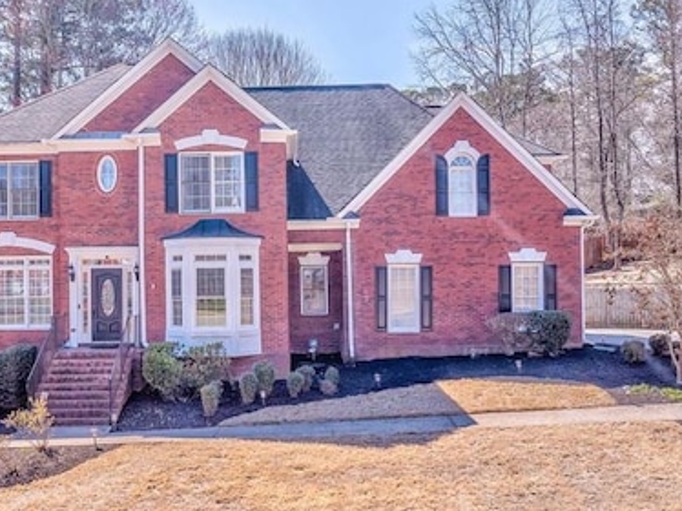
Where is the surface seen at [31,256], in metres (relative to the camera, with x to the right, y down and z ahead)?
(-8.55, 0.01, 15.29)

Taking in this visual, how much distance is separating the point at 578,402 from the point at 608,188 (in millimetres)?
26896

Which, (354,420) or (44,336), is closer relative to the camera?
(354,420)

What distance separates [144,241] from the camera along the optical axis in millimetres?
15165

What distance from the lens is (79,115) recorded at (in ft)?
50.4

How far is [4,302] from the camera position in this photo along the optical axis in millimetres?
15143

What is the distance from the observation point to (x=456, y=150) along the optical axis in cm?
1795

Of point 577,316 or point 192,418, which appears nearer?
point 192,418

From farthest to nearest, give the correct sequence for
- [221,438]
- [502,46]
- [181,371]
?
1. [502,46]
2. [181,371]
3. [221,438]

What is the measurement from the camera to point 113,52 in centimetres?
2877

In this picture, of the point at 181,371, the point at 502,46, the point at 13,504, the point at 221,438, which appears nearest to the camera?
the point at 13,504

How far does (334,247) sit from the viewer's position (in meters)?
17.6

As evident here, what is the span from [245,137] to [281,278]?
12.6 ft

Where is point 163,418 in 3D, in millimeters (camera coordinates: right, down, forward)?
(-3870, 3549, 12298)

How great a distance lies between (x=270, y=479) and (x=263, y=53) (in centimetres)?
3236

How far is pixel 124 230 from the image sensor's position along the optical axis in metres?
15.4

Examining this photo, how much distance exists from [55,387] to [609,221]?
31.4 metres

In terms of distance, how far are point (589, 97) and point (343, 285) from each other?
2517cm

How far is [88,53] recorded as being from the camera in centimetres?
2835

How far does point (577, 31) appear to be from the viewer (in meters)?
35.9

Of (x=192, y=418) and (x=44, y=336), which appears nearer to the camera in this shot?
(x=192, y=418)

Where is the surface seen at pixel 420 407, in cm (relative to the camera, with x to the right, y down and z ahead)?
(158, 316, 1249)

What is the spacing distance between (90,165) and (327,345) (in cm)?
853
